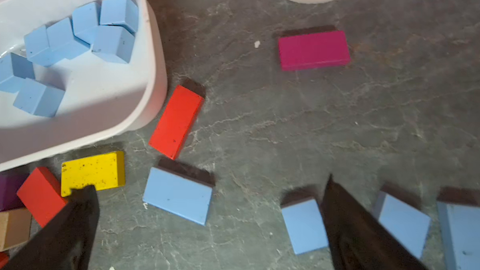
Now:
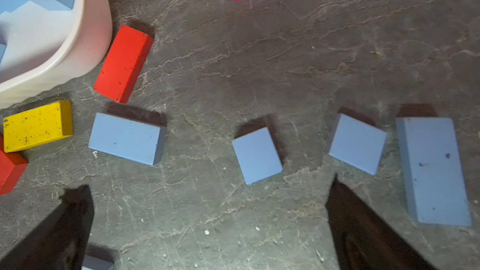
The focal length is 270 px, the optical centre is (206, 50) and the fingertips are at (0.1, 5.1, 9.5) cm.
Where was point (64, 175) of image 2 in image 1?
[115, 223]
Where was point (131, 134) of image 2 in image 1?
[184, 192]
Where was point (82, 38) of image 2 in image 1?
[151, 99]
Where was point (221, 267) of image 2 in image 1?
out of view
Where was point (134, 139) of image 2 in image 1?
[187, 197]
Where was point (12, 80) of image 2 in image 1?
[88, 137]
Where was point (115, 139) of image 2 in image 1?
[169, 195]
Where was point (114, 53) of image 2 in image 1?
[169, 110]
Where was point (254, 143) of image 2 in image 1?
[302, 213]
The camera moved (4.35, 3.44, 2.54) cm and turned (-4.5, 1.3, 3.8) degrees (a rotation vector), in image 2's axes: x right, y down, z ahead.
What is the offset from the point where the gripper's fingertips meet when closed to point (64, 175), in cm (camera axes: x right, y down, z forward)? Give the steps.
Same point in image 1: (115, 223)
Lens distortion: small
Corrected for the turn = (115, 223) rotated by (4.5, -1.3, -3.8) degrees = (123, 201)
Disparity in x = 123 - 64 = 59 px
Pixels from centre = 123 - 206 = -83 px
Depth = (focal length * move right - pixels from centre * move ahead) / disparity = (270 * 4.35 - (-83) * 2.54) / 59 = (1174.5 - (-210.82)) / 59 = 1385.32 / 59 = 23.5 cm
Right of the camera: about -12.4 cm
Down from the camera: about 10.1 cm
From the fingertips = (right, down, depth) - fingertips = (-12.4, 10.1, 23.5) - (0.1, 5.1, 9.5) = (-12.5, 5.0, 14.0) cm
Between the fingers? no
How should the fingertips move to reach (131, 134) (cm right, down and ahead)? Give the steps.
Same point in image 1: (184, 192)
Lens distortion: small
Corrected for the turn = (184, 192) rotated by (4.5, -1.3, -3.8) degrees = (187, 167)
Disparity in x = 187 - 131 = 56 px
Pixels from centre = 187 - 206 = -19 px
Depth = (focal length * move right - pixels from centre * move ahead) / disparity = (270 * 4.35 - (-19) * 2.54) / 56 = (1174.5 - (-48.26)) / 56 = 1222.76 / 56 = 21.8 cm
Right of the camera: about -6.1 cm
Down from the camera: about 6.3 cm
From the fingertips = (right, down, depth) - fingertips = (-6.1, 6.3, 21.8) - (0.1, 5.1, 9.5) = (-6.2, 1.2, 12.3) cm
Between the fingers? no
